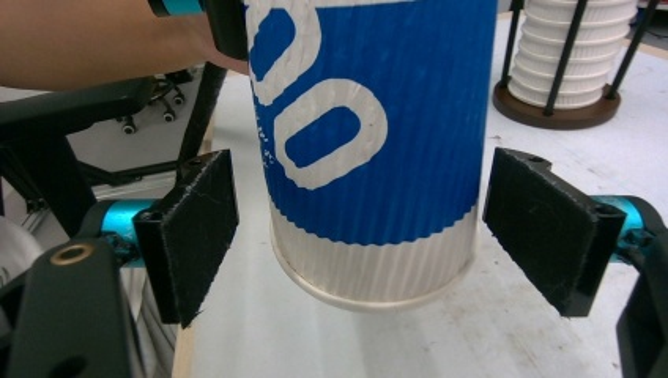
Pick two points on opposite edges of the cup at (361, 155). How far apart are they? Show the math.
Physical size ≈ 6.0 cm
Edges: (262, 155), (481, 155)
Apparent size = 481 - 262 = 219 px
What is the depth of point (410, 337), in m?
0.18
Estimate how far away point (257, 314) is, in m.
0.20
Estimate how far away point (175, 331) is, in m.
0.31
